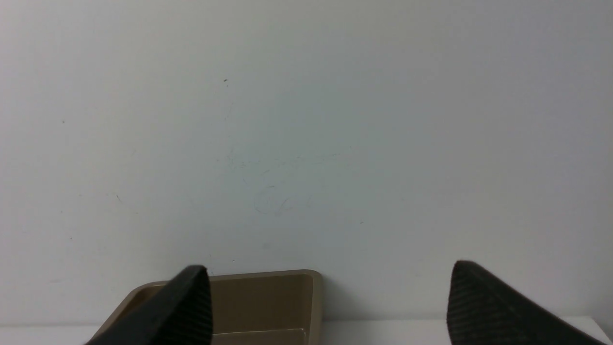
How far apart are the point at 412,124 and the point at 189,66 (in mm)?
330

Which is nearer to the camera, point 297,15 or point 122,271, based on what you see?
point 297,15

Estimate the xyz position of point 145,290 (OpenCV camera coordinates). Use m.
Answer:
(-0.259, 0.191, 0.713)

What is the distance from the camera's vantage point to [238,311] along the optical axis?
2.335 feet

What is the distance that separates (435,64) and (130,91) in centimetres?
44.3

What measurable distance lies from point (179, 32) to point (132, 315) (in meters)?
0.603

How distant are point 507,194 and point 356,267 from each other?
0.249 m

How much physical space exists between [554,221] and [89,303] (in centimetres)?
77.0

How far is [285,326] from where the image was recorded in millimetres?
709

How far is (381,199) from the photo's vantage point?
25.91 inches

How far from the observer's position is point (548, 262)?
25.51 inches

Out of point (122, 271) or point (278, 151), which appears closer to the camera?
point (278, 151)

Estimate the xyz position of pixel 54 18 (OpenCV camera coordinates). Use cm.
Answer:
(-36.5, -22.3, 65.1)

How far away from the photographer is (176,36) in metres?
0.632

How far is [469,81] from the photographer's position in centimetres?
59.8

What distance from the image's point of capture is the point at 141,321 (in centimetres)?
8.7

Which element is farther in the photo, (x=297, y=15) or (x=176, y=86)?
(x=176, y=86)

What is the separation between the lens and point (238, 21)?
61.6 centimetres

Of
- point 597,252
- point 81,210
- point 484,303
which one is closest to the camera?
point 484,303

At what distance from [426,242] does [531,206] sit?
0.157 meters

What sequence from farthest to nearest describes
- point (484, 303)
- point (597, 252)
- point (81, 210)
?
1. point (81, 210)
2. point (597, 252)
3. point (484, 303)

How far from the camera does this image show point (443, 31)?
23.13 inches

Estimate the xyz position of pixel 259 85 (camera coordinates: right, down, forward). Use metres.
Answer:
(-0.067, -0.125, 0.636)
